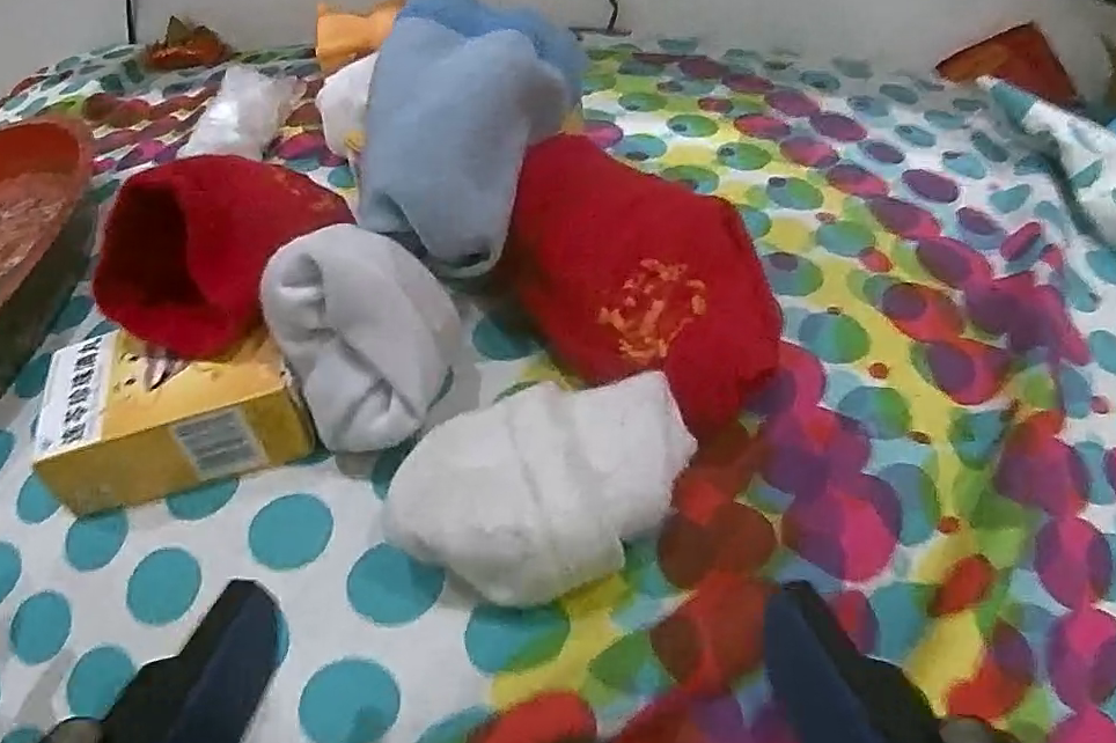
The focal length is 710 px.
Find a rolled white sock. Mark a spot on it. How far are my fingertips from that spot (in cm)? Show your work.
Where the fingertips would meet: at (527, 595), depth ≈ 12.9 cm
Rolled white sock: at (541, 482), depth ≈ 15.0 cm
Ahead = object depth - fingertip depth = 15.0 - 12.9 = 2.1 cm
Right of the fingertips ≈ 0.3 cm
Down from the fingertips ≈ -1.9 cm
Total distance = √(ahead² + right² + down²) = √(2.1² + 0.3² + (-1.9)²) = 2.8 cm
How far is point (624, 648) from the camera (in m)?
0.149
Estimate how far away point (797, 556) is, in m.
0.160
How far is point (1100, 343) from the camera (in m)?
0.202
